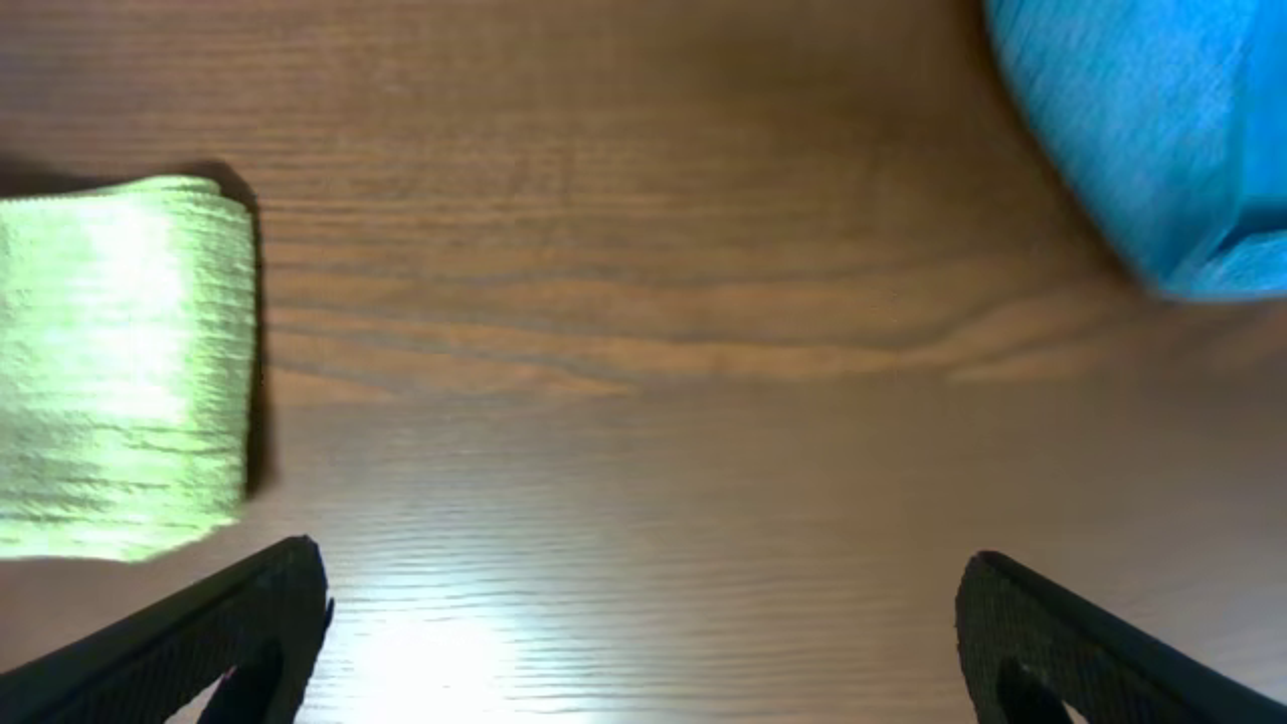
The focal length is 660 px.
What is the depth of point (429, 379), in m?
0.290
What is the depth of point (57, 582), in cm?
28.6
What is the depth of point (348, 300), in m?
0.290
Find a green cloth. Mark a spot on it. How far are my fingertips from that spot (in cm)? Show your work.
Where the fingertips would meet: at (636, 599), depth ≈ 9.5 cm
Green cloth: at (127, 258), depth ≈ 26.5 cm
Forward = object depth − fingertip depth = 26.5 − 9.5 = 17.0 cm
Right of the fingertips ≈ -20.9 cm
Down from the fingertips ≈ -7.6 cm
Total distance = √(forward² + right² + down²) = √(17.0² + (-20.9)² + (-7.6)²) = 28.0 cm
